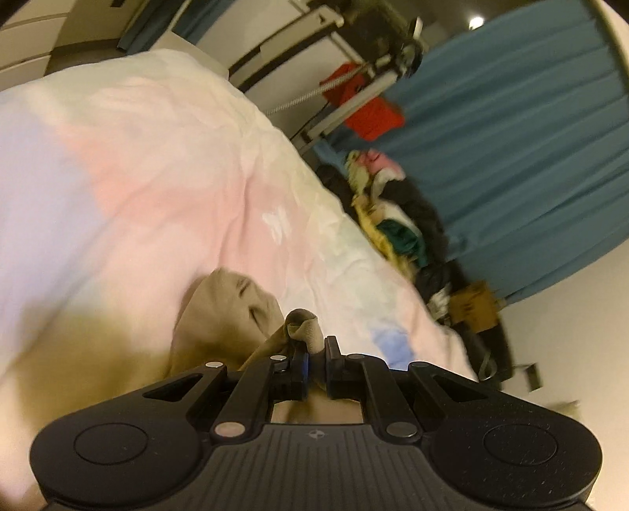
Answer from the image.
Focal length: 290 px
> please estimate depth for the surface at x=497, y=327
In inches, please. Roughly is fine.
62 in.
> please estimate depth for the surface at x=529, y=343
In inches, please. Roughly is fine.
59 in.
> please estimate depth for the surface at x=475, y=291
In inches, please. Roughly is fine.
64 in.
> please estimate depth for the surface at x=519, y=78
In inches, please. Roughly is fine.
38 in.
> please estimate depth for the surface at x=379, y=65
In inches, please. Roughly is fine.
32 in.
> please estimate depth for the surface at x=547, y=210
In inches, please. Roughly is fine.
52 in.
